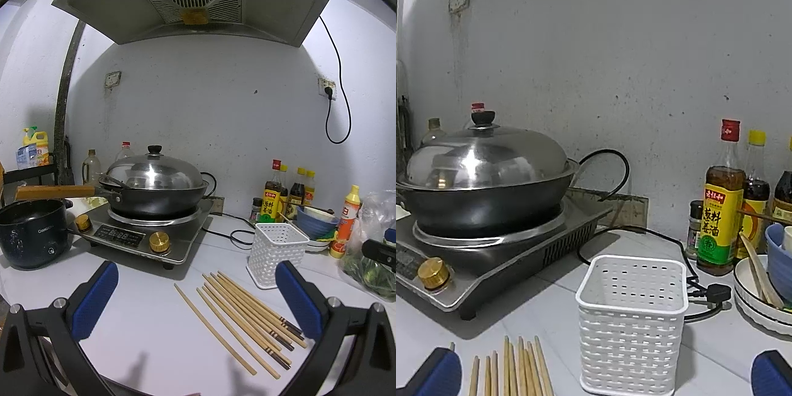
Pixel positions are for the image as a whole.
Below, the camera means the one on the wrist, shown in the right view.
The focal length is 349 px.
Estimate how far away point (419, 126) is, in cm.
103.6
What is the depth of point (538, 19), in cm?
69.6
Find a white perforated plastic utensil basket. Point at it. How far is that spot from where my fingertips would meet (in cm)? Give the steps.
Where the fingertips would meet: at (606, 344), depth ~ 12.9 cm
White perforated plastic utensil basket: at (632, 326), depth ~ 30.0 cm
Ahead = object depth - fingertip depth = 30.0 - 12.9 = 17.1 cm
Right of the fingertips ~ 2.5 cm
Down from the fingertips ~ 3.2 cm
Total distance = sqrt(ahead**2 + right**2 + down**2) = sqrt(17.1**2 + 2.5**2 + 3.2**2) = 17.6 cm
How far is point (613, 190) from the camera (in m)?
0.72
